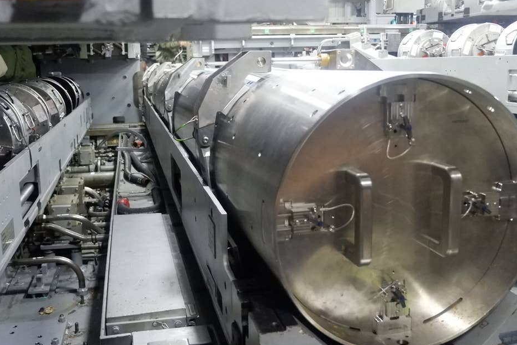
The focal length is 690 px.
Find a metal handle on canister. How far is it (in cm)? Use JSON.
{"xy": [361, 215], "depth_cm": 135.0}
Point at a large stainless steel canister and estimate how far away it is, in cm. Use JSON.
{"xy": [379, 197], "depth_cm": 147.1}
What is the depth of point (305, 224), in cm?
140.4
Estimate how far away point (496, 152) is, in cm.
148.1
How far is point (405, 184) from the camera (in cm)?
147.8
